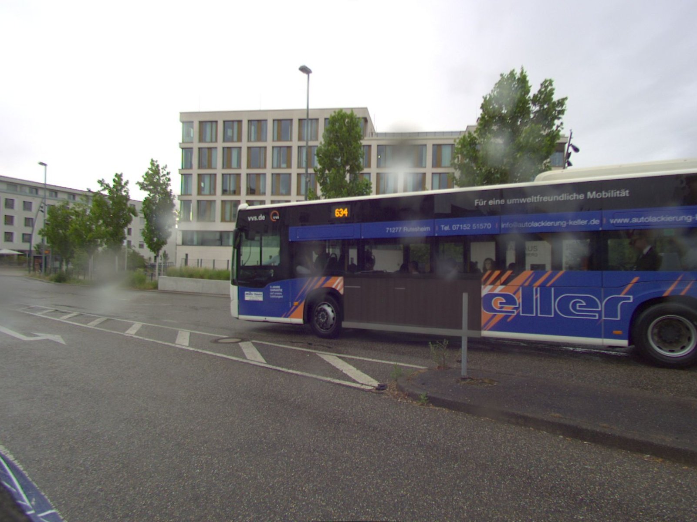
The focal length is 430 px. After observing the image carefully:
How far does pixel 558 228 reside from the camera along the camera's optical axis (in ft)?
22.4

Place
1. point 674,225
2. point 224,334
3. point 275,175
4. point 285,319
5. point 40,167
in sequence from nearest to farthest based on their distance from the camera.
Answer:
point 674,225
point 285,319
point 224,334
point 40,167
point 275,175

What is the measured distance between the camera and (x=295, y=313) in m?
9.09

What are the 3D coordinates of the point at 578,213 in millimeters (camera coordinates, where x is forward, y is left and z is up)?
(6720, -3590, 716)

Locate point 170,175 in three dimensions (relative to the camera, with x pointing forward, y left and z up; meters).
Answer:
(26.15, 10.64, 4.99)

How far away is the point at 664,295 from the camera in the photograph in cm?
617

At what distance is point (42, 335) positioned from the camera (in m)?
9.84

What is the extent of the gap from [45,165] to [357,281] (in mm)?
41358

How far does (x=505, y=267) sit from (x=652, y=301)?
2091 millimetres

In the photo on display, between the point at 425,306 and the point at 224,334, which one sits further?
the point at 224,334

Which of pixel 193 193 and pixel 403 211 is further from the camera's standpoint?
pixel 193 193

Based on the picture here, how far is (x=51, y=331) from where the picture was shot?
408 inches

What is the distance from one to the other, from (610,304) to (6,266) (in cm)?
9353

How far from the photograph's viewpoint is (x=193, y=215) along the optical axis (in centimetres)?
5528

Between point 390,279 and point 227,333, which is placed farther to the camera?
point 227,333

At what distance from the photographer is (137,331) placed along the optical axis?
10398 mm

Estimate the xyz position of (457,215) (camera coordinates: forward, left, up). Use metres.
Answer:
(7.54, -1.91, 0.78)

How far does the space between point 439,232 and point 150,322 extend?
27.9 feet

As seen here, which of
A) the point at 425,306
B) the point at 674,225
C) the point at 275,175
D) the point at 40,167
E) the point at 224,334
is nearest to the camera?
the point at 674,225

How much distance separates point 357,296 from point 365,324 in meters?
0.54

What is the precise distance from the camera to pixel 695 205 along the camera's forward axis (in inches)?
238

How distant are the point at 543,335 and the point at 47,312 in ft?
50.3

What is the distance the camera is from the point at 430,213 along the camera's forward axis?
7.81m
